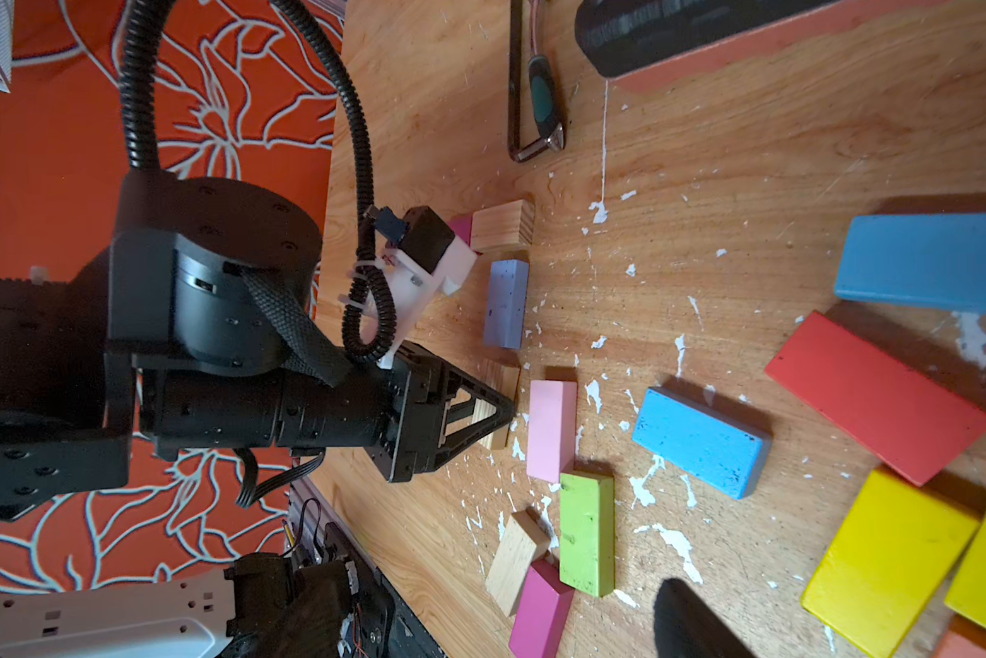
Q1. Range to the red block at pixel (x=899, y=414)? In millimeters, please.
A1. Roughly 148 millimeters.

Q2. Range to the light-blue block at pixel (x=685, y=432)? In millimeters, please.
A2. Roughly 207 millimeters.

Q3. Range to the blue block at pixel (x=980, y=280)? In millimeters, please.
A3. Roughly 137 millimeters.

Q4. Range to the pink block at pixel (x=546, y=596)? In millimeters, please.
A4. Roughly 268 millimeters.

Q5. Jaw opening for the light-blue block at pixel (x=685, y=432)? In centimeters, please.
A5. Roughly 3 centimeters.

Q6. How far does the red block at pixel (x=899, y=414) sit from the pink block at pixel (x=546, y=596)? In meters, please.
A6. Roughly 0.20 meters.

